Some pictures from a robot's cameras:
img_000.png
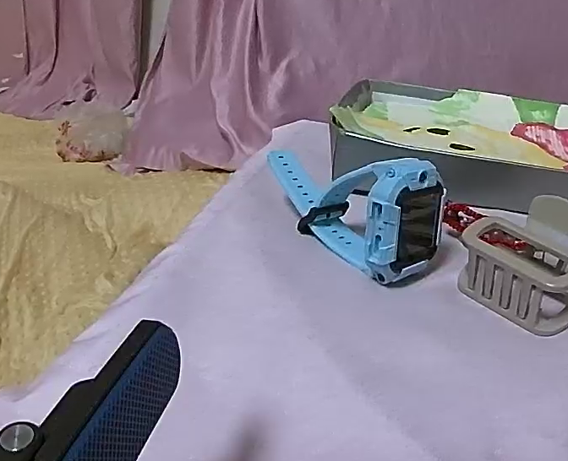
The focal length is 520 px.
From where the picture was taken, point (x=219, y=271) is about 23.7 cm away.
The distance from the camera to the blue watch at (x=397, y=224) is 21.7 cm.
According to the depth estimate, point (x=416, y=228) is 22.8 cm from the camera.
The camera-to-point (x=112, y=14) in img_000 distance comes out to 139.8 cm.
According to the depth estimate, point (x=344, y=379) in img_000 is 18.0 cm from the camera.
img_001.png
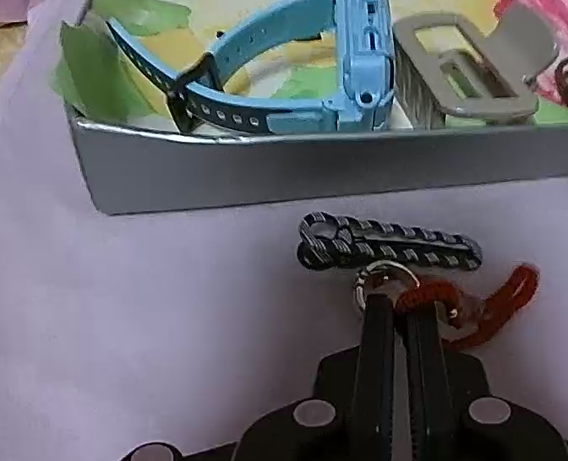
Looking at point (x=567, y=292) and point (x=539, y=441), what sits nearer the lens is point (x=539, y=441).
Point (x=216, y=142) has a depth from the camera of 13.8 cm.
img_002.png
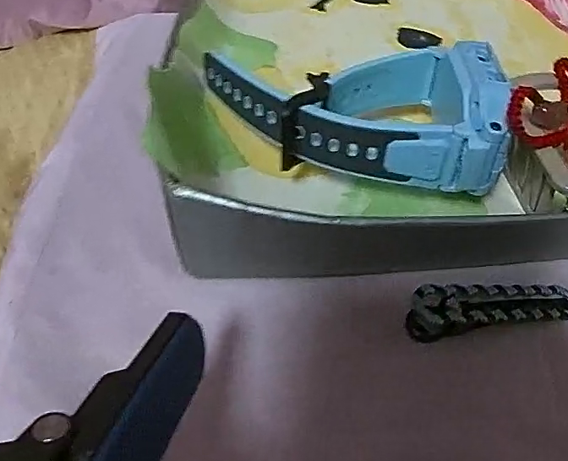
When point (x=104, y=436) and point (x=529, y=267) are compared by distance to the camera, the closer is point (x=104, y=436).
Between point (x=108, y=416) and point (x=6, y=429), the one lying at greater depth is point (x=6, y=429).
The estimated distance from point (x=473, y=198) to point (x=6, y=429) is 16.6 cm.
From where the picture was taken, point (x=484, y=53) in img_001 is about 16.6 cm away.
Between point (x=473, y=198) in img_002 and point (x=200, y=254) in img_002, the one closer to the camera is point (x=200, y=254) in img_002.
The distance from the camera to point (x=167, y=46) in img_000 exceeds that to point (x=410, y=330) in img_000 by 99.7 cm.
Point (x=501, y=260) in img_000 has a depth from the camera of 20.7 cm.
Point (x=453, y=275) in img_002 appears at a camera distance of 15.5 cm.
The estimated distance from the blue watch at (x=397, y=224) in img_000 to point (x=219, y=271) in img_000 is 8.3 cm.
